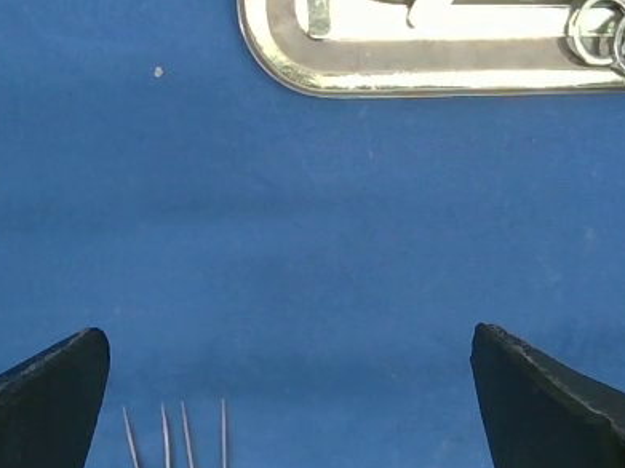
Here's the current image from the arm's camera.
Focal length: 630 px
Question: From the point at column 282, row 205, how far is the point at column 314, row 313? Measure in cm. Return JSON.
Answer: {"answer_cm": 4.9}

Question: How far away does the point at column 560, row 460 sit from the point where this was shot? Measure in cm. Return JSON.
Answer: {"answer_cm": 9.6}

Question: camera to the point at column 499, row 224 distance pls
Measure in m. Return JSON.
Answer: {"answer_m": 0.264}

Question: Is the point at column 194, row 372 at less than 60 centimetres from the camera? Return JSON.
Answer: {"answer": true}

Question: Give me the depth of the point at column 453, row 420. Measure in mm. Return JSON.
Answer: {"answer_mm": 289}

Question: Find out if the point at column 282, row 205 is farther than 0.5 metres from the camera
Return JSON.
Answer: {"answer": false}

